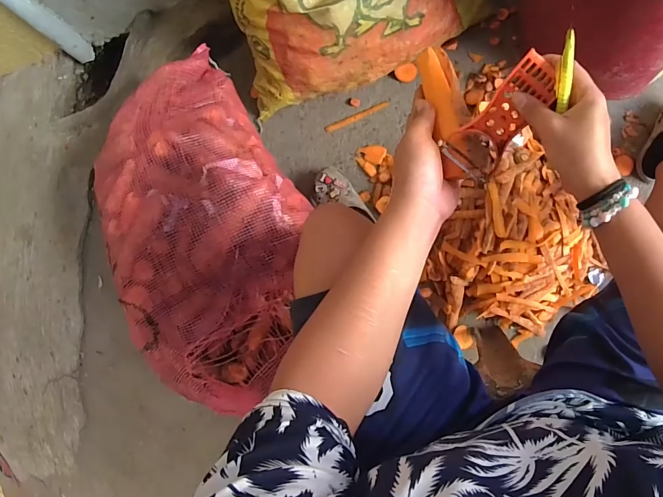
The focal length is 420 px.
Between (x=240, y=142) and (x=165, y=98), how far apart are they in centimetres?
17.6

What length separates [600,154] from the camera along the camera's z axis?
259 millimetres

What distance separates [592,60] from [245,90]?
2.794 ft

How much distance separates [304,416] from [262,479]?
8.2cm

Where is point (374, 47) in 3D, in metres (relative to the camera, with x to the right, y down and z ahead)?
(0.064, -0.378, 0.715)

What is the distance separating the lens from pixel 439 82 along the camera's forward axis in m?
0.364

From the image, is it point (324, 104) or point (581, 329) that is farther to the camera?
point (324, 104)

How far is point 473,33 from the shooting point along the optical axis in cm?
83.2

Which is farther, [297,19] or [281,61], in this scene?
[281,61]

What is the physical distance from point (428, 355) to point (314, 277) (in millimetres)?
130

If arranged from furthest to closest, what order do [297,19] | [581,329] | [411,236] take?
[297,19] > [581,329] > [411,236]

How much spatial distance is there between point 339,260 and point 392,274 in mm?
51

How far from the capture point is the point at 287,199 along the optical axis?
2.509ft

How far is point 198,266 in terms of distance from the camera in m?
0.668

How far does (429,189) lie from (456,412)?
0.214 m

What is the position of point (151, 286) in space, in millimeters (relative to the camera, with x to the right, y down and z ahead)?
(-327, 66, 691)

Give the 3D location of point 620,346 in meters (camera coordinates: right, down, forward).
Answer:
(0.298, 0.109, 0.351)

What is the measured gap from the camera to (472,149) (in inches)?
13.43

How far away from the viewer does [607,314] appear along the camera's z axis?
38.5 centimetres

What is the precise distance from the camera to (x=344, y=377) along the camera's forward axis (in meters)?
0.326

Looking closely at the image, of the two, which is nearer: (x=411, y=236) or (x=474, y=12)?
(x=411, y=236)

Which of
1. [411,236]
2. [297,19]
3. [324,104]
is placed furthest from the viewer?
[324,104]

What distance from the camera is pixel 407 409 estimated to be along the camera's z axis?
1.165 ft
